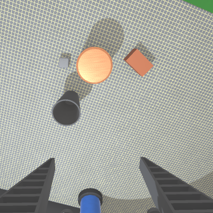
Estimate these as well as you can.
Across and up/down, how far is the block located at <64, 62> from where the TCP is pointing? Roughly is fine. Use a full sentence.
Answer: For a straight-on approach to the block located at <64, 62>, shift the end effector 6 centimetres to the left and 6 centimetres up.
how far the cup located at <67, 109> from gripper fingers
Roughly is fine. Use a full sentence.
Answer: From the end effector fingertips to the cup located at <67, 109> it is 32 centimetres.
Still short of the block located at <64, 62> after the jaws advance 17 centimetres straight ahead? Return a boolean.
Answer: True
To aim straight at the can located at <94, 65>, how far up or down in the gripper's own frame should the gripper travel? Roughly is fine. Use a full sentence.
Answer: For the arm to point straight at the can located at <94, 65>, its up/down shift in the gripper's own frame is 6 centimetres up.
